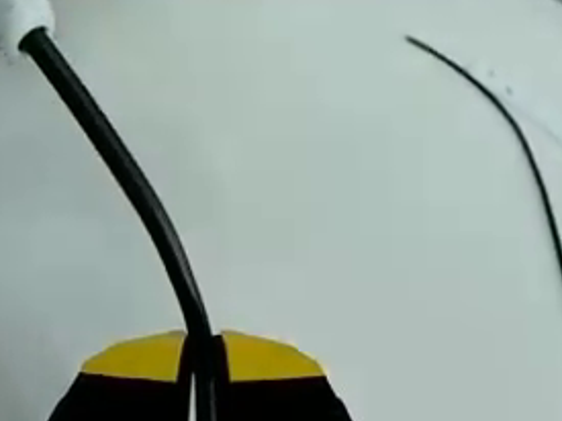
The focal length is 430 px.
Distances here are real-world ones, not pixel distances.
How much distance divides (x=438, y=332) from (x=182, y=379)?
0.759 ft

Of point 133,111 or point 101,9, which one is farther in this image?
point 101,9

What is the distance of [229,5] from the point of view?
494 mm

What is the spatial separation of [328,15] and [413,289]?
37.6cm

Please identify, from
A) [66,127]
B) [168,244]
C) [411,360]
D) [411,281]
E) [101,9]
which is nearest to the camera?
[168,244]

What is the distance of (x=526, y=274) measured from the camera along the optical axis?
31.3cm

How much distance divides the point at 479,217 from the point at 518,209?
0.05 metres

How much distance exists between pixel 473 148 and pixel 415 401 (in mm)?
253

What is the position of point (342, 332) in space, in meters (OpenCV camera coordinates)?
(0.040, 0.077, 0.265)

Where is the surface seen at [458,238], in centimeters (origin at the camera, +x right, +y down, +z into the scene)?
(14.2, 2.7, 32.5)

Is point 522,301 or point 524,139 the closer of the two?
point 522,301

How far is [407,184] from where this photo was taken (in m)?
0.35

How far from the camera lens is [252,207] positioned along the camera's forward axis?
312 mm

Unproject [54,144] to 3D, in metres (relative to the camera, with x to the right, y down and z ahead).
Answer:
(-0.182, -0.050, 0.312)

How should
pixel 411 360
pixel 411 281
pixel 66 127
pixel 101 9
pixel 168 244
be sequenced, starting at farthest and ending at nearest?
pixel 101 9, pixel 66 127, pixel 411 281, pixel 411 360, pixel 168 244

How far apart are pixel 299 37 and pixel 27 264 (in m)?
0.37

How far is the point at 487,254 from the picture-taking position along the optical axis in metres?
0.32

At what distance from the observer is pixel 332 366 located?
25.0 cm

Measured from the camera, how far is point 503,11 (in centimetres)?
65.5

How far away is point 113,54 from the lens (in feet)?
1.30

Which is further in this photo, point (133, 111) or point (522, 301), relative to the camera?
point (133, 111)

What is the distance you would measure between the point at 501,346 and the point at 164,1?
515 mm

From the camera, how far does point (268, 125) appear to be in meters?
0.37
